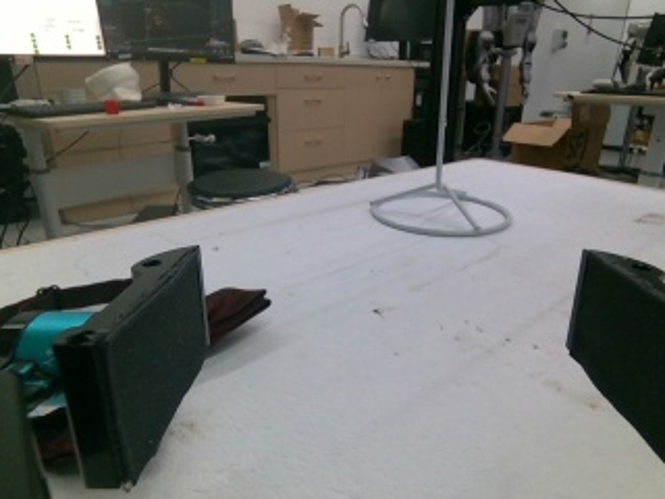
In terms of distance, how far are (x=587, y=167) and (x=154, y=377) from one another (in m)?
2.730

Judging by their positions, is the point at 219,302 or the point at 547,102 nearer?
the point at 219,302

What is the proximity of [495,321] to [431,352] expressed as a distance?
2.10 inches

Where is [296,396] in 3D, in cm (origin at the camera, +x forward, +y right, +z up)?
(20.1, -1.6, -6.5)

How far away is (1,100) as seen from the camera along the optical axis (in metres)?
1.497

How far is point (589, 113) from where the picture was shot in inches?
88.04

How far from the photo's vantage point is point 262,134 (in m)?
2.908

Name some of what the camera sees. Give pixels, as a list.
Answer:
- bow tie (229, 310)

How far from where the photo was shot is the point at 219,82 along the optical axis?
2607 millimetres

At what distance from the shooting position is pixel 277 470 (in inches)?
6.44

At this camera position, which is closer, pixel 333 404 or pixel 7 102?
pixel 333 404

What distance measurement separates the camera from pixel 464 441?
17.6cm

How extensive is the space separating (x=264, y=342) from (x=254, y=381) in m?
0.033

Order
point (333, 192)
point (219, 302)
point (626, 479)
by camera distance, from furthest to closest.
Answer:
1. point (333, 192)
2. point (219, 302)
3. point (626, 479)

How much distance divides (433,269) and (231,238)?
0.171 meters

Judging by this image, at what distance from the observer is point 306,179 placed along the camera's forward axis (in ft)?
10.339

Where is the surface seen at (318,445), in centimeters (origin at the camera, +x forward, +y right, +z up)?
(17.4, -0.5, -7.6)

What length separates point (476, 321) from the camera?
260 mm
